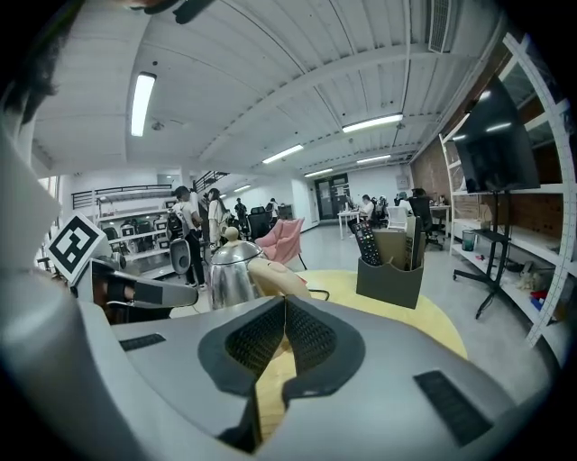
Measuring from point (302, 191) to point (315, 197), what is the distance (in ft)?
1.83

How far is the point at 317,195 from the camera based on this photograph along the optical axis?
518.9cm

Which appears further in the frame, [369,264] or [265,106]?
[265,106]

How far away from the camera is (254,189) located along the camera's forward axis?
5.33 m

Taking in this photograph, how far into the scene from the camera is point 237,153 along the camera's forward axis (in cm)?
354.5

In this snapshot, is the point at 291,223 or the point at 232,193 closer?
the point at 291,223

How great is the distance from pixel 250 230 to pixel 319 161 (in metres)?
3.92

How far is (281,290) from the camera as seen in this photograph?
0.17m

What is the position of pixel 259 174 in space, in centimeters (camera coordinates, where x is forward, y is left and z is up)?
(494.3, 103.5, 203.5)

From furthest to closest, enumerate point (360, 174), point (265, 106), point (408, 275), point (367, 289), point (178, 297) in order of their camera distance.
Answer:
point (360, 174)
point (265, 106)
point (367, 289)
point (408, 275)
point (178, 297)

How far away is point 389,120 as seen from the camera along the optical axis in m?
1.79

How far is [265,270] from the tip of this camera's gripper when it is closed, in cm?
7.7

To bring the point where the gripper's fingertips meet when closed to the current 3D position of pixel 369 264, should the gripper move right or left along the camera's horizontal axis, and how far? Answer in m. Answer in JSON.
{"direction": "right", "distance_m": 0.228}

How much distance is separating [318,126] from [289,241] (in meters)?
2.80

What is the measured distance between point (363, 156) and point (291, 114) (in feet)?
11.28

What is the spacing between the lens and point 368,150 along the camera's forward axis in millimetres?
4151

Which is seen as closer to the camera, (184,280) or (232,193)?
(184,280)

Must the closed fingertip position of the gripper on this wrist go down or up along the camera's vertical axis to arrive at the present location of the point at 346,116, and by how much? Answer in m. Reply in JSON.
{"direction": "up", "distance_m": 2.477}

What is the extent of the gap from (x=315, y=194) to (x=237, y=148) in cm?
324.0

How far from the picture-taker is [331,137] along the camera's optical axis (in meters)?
3.18

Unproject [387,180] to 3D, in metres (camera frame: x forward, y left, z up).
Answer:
(4.340, -3.842, 1.791)

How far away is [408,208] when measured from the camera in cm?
221.1

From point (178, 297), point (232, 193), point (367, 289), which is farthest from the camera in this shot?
point (232, 193)

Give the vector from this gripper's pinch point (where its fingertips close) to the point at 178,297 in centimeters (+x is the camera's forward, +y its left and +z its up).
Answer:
(2.1, 12.4, -3.2)

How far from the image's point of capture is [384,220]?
158.33 inches

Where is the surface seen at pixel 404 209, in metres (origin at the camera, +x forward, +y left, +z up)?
(2.250, -2.403, 0.369)

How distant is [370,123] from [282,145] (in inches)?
91.67
